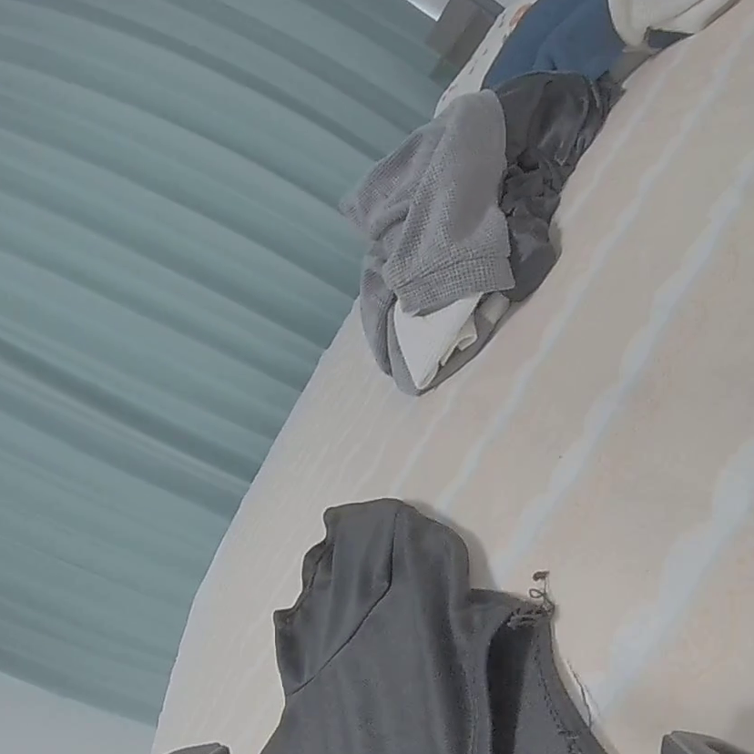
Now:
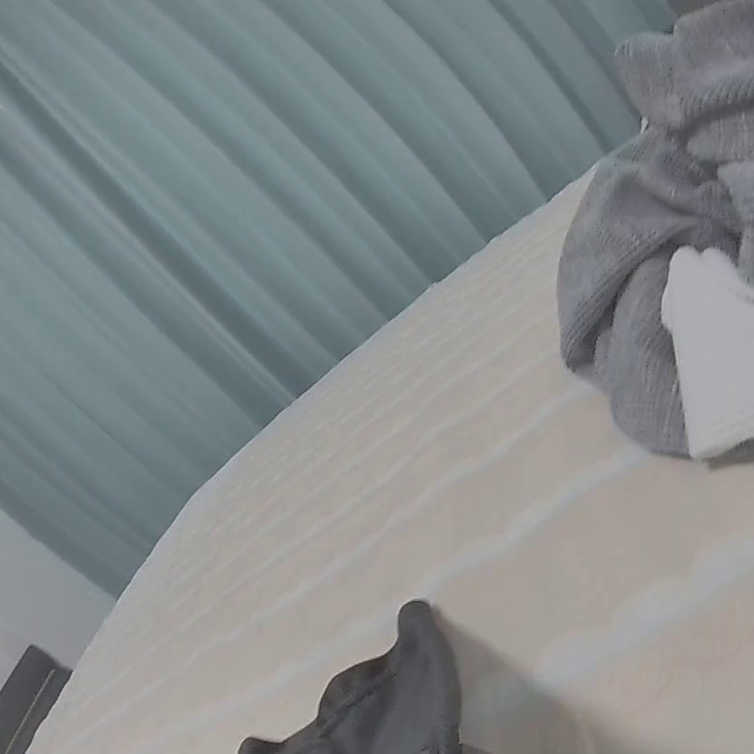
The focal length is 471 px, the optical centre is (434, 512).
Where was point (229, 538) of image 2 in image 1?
[238, 586]
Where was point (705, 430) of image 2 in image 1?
[416, 376]
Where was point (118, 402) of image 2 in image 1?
[99, 544]
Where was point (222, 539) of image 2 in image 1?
[233, 591]
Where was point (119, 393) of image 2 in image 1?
[97, 535]
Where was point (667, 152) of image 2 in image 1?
[378, 253]
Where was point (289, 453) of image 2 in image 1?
[259, 513]
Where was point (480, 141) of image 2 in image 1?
[317, 220]
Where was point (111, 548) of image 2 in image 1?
[135, 678]
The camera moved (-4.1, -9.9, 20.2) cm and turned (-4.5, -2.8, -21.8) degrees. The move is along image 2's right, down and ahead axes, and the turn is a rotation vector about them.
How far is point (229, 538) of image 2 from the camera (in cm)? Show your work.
Same point in image 1: (238, 586)
Lens distortion: too large to triangulate
Depth ≈ 61.6 cm
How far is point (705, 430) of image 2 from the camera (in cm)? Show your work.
Same point in image 1: (416, 376)
Lens distortion: too large to triangulate
Depth ≈ 14.2 cm
